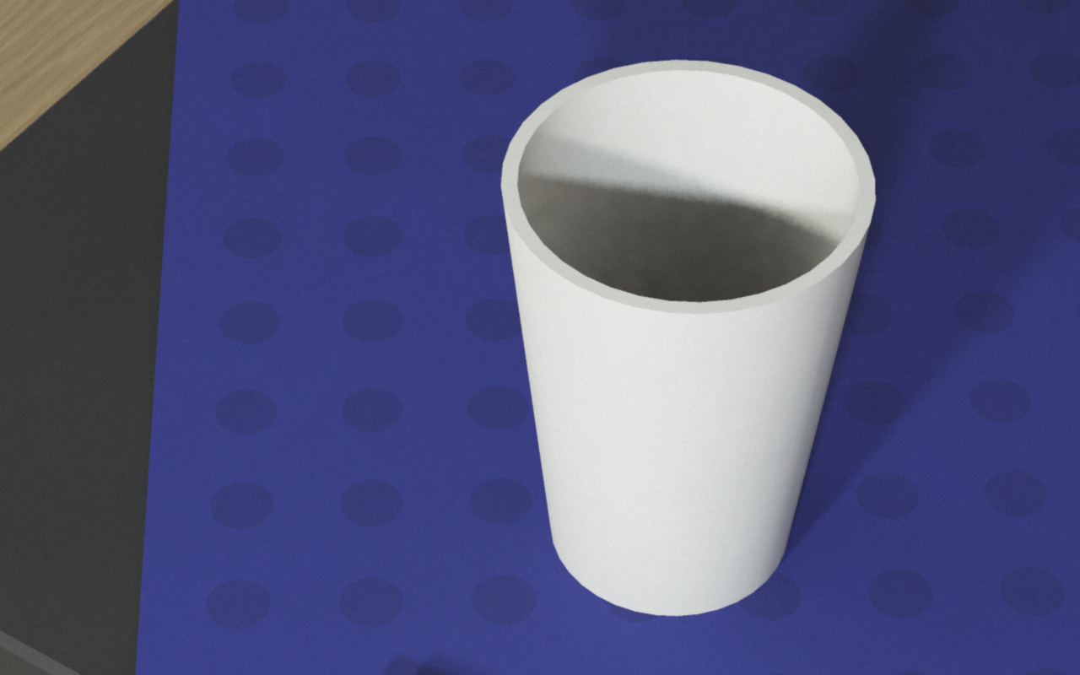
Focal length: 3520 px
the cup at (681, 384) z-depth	649 millimetres
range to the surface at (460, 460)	738 millimetres
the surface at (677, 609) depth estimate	707 millimetres
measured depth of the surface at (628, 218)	700 millimetres
